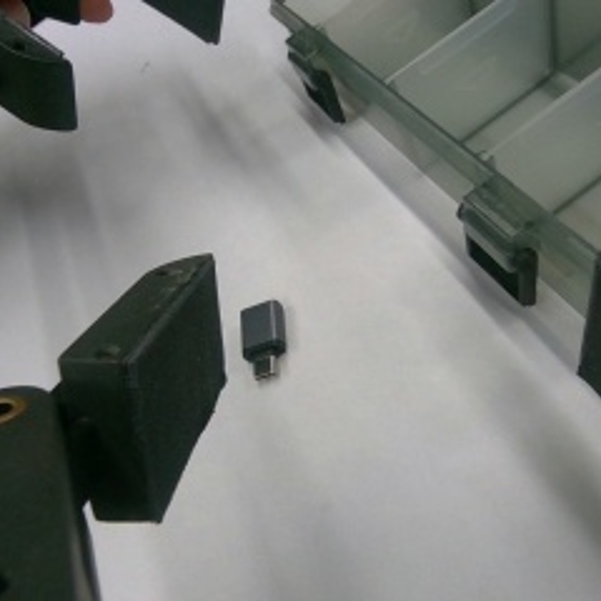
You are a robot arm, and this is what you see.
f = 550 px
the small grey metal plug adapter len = 1.0 inches
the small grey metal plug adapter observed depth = 7.1 inches
